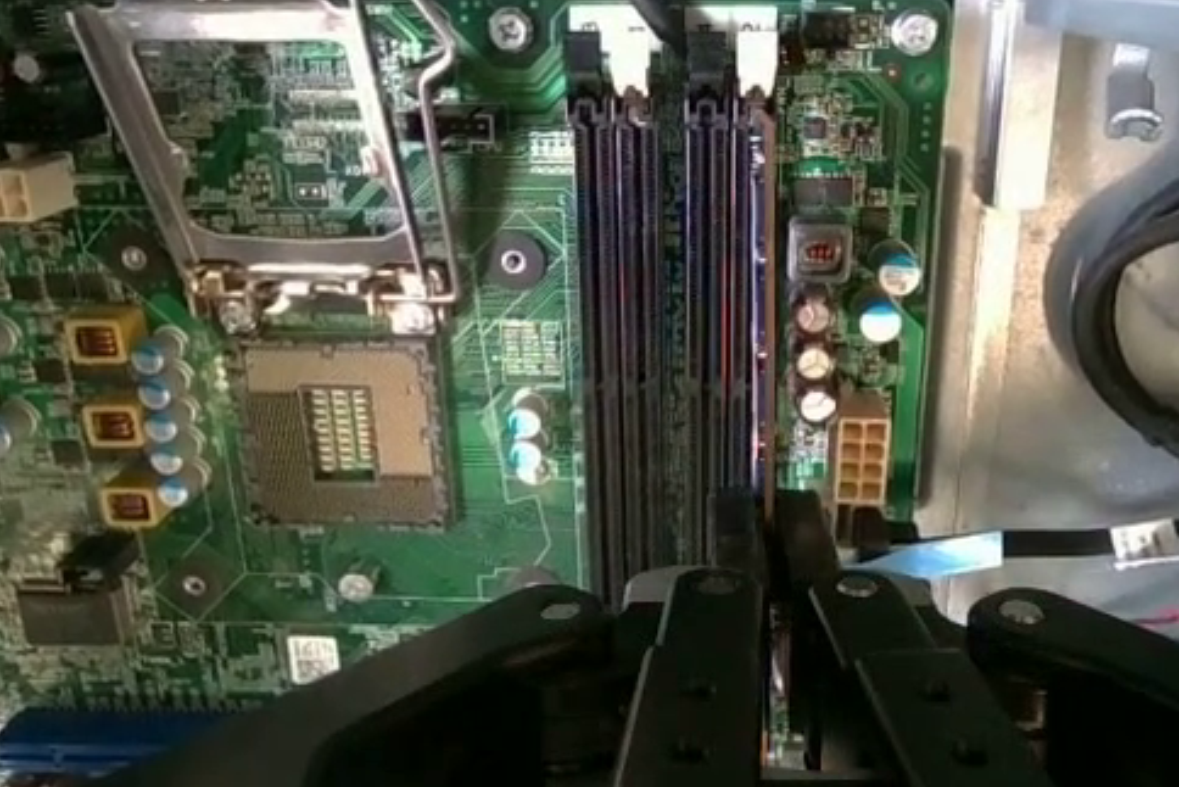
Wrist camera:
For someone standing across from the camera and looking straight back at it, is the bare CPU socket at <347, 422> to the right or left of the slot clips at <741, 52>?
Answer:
Right.
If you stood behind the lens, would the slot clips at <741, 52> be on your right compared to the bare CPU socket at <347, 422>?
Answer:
Yes.
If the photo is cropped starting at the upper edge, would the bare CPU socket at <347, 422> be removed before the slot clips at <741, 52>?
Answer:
No.
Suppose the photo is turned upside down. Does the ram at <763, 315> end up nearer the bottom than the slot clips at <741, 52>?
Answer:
No.
